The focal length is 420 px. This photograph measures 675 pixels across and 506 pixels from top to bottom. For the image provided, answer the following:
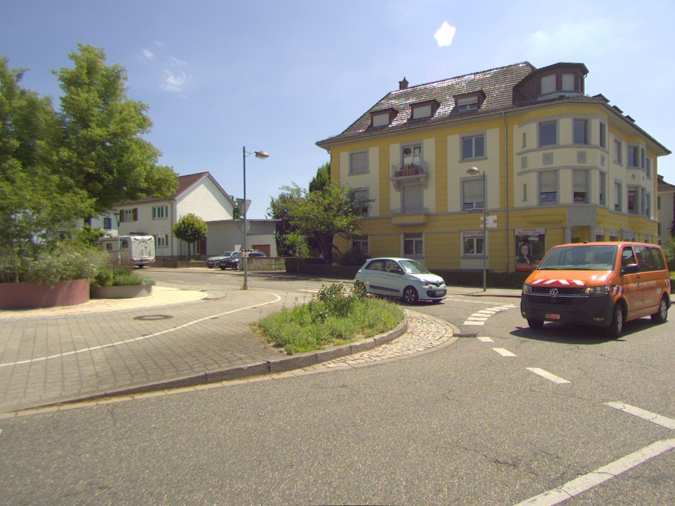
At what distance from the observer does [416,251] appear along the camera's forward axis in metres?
31.2

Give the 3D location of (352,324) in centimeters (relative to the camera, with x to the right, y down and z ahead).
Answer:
(28, 129, 777)

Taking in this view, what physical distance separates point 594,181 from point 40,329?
1114 inches

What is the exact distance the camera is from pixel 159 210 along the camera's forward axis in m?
46.8

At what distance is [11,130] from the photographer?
99.6ft

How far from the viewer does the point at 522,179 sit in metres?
26.6

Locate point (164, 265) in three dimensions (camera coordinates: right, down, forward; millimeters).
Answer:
(-14446, 998, 35603)

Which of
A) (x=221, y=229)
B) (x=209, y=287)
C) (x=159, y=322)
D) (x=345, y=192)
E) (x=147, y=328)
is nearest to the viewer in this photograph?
(x=147, y=328)

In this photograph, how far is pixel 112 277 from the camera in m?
12.8

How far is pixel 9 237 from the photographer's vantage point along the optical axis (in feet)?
35.6

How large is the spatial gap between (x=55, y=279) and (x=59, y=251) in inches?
30.9

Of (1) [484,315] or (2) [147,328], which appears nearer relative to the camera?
(2) [147,328]

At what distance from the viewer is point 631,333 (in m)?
8.10

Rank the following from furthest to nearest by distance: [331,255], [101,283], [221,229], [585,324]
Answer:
[221,229] > [331,255] > [101,283] > [585,324]

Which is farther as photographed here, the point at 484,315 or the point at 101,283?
the point at 101,283

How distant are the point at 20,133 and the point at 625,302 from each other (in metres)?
35.7

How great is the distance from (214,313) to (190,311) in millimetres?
662

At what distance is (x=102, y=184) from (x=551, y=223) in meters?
27.0

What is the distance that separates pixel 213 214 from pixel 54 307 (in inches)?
1607

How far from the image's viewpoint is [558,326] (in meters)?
8.94

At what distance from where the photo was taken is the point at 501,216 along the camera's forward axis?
90.3ft

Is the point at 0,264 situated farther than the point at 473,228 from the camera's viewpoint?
No

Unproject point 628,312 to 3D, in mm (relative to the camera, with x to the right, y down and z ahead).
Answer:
(6304, 1241, 8694)
